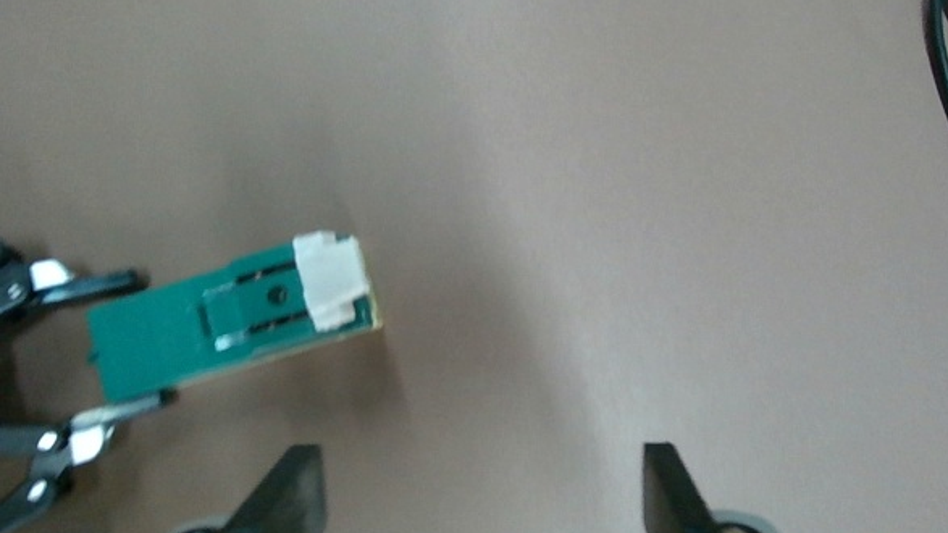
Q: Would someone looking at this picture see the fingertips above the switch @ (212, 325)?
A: No
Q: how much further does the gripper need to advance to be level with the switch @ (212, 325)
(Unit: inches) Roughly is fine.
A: 4 inches
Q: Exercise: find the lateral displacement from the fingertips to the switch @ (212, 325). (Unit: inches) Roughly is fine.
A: Left by 5 inches
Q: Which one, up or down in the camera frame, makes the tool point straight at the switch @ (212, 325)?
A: Up
